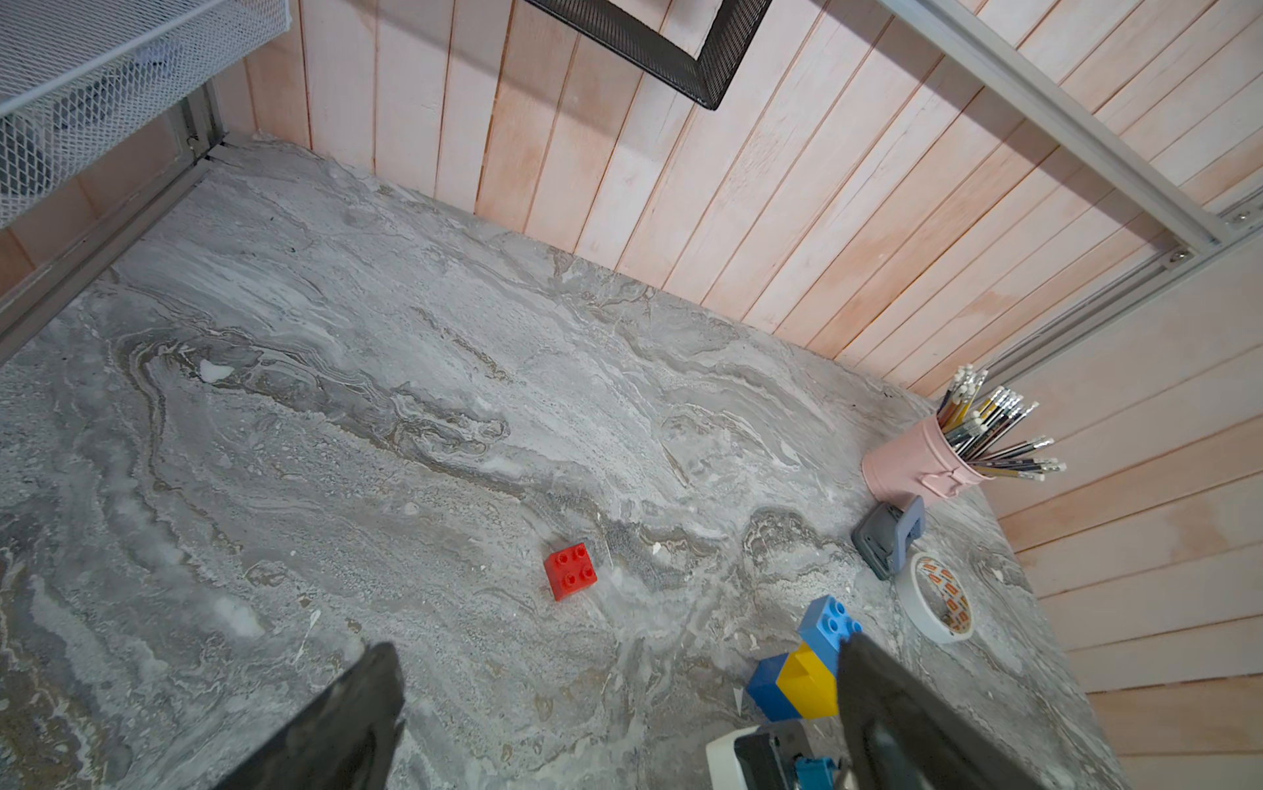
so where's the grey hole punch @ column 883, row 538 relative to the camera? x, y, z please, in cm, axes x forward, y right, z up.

(52.5, 31.3, -15.0)

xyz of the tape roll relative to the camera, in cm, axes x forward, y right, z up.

(51.4, 37.4, -23.3)

